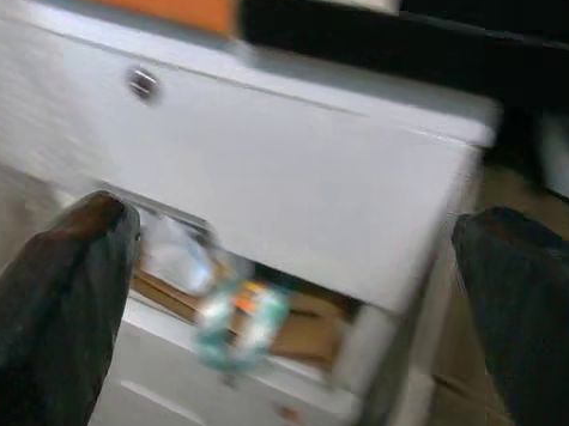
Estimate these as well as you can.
Which one is more in the foreground, pixel <126, 382> or pixel <296, 87>? Tell me briefly.
=> Pixel <296, 87>, it seems.
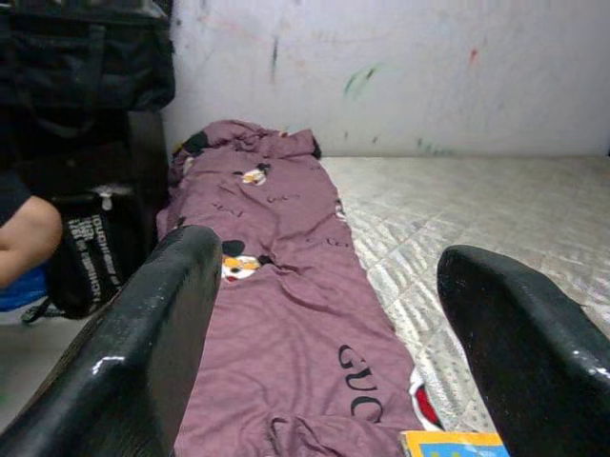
Which one is more in the foreground, pixel <502, 369> or pixel <297, 358>? Tell me briefly.
=> Pixel <502, 369>, it seems.
